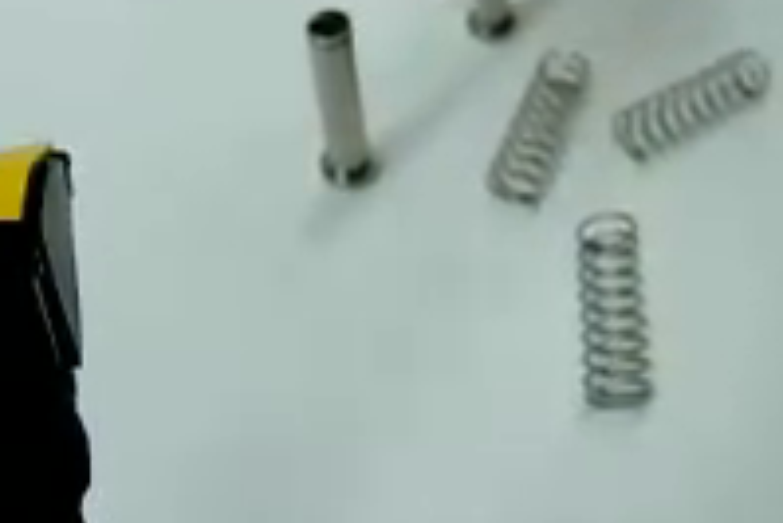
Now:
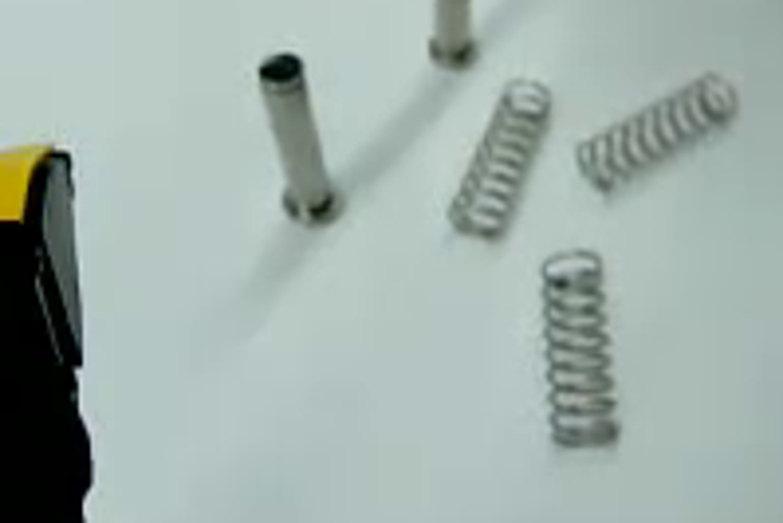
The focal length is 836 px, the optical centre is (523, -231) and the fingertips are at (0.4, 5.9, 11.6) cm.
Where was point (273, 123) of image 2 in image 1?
[316, 81]
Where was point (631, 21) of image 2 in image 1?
out of view
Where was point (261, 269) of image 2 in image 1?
[299, 232]
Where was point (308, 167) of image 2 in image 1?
[349, 128]
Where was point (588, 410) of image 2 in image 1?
[621, 371]
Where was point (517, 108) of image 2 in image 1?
[554, 77]
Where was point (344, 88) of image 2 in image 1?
[383, 57]
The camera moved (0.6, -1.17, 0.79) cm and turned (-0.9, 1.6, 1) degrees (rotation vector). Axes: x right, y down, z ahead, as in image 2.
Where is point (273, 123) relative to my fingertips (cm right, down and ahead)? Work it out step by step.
In image 1: (316, 81)
Lens distortion: too large to triangulate
Estimated depth: about 18.6 cm
Right of the camera: about -6.2 cm
Down from the camera: about 8.7 cm
Offset = (right, down, depth) - fingertips = (-6.2, 8.7, 18.6) - (0.4, 5.9, 11.6) = (-6.6, 2.8, 7.0) cm
Between the fingers? no
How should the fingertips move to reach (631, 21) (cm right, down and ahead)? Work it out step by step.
In image 1: out of view, so can't triangulate
Estimated depth: about 28.8 cm
Right of the camera: about 3.9 cm
Down from the camera: about 9.0 cm
Offset = (right, down, depth) - fingertips = (3.9, 9.0, 28.8) - (0.4, 5.9, 11.6) = (3.5, 3.1, 17.2) cm
Between the fingers? no
